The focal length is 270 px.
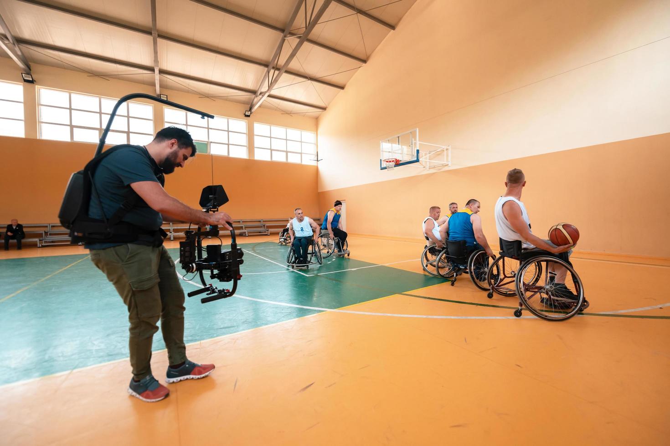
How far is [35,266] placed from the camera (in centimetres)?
571

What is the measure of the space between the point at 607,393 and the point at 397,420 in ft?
4.00

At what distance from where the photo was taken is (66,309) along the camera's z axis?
302 cm

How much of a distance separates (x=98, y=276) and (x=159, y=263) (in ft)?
13.9

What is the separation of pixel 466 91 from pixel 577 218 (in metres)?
4.72

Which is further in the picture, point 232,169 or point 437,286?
point 232,169

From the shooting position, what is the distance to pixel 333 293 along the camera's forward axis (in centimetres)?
353

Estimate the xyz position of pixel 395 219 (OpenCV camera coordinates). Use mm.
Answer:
(2463, -158, 11055)

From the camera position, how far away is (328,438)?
4.04ft

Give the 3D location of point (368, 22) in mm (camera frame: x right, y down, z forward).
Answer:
(1290, -7715, 10438)

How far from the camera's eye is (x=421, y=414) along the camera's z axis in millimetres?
1375

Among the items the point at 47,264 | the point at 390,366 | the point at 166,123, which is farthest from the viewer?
the point at 166,123

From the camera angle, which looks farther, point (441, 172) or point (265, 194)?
point (265, 194)

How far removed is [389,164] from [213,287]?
8.71m

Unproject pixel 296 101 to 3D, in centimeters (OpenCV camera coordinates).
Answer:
(-203, -640, 1429)

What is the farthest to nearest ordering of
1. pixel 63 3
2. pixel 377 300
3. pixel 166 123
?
pixel 166 123
pixel 63 3
pixel 377 300

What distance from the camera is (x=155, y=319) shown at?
1.50 m

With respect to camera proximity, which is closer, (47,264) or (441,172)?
(47,264)

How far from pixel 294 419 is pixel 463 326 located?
5.66 ft

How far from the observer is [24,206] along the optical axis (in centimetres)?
1013

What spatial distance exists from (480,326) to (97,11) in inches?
515

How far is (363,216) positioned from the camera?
12.9 m

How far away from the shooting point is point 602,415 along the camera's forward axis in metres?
1.35
